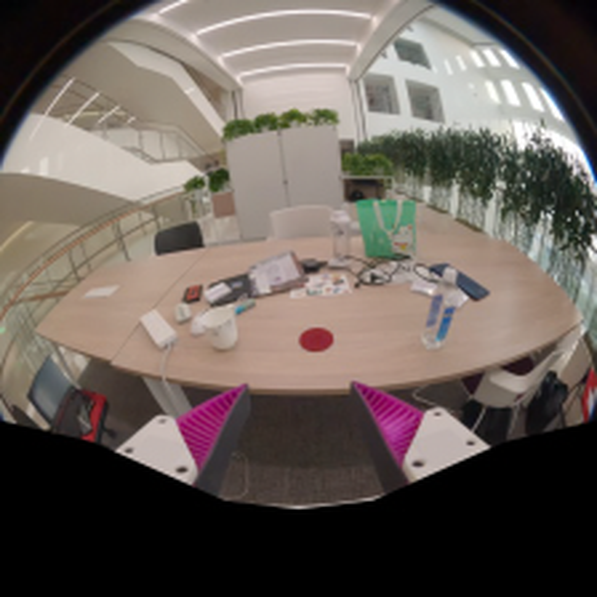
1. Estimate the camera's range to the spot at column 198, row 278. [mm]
approx. 1034 mm
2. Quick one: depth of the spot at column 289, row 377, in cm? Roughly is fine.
approx. 52 cm
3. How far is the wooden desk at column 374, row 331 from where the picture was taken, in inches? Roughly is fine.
approx. 24 in
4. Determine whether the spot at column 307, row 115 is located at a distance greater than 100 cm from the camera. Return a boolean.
true
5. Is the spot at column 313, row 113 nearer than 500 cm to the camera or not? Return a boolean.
true
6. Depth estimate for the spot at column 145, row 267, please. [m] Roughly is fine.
approx. 1.31 m
